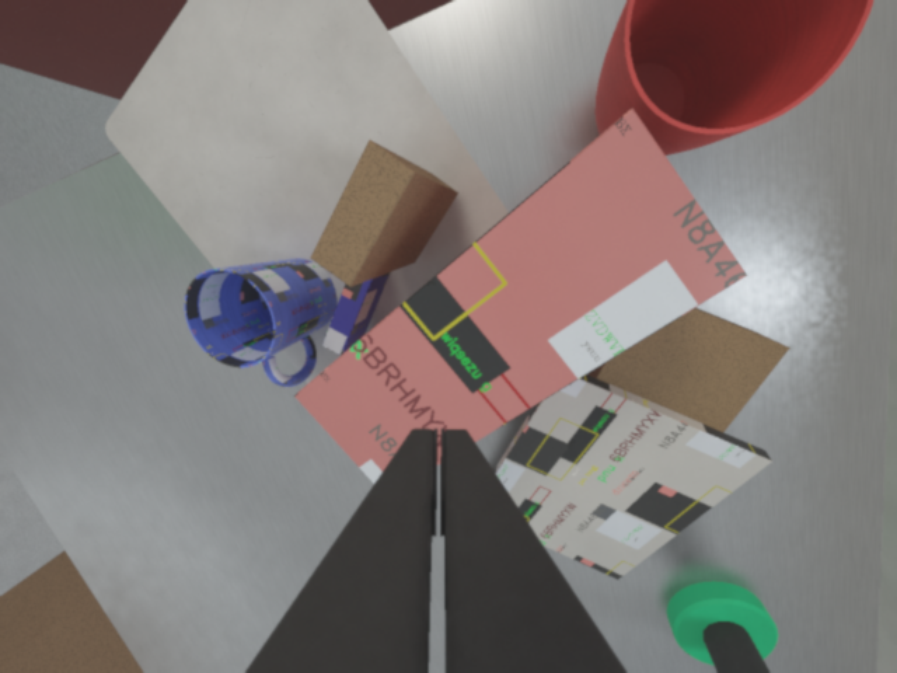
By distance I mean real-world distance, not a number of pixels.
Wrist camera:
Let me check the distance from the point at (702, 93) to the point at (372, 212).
roughly 22.6 cm

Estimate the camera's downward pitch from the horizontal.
roughly 69 deg

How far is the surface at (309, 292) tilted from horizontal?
roughly 89 deg

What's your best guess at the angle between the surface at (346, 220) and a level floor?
roughly 0 deg

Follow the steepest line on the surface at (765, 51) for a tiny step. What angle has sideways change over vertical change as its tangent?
roughly 4 deg

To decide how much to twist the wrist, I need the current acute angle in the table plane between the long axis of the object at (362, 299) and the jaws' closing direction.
roughly 65 deg

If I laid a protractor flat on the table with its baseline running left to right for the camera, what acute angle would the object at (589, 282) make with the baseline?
roughly 40 deg

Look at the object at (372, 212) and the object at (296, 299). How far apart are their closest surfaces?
roughly 6.7 cm

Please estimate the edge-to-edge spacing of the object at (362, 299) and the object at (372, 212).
roughly 1.7 cm

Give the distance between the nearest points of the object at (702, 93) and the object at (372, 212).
roughly 9.8 cm

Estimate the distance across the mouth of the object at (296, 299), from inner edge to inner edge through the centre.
roughly 7.2 cm

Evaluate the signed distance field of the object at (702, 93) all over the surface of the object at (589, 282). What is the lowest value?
roughly 0.6 cm

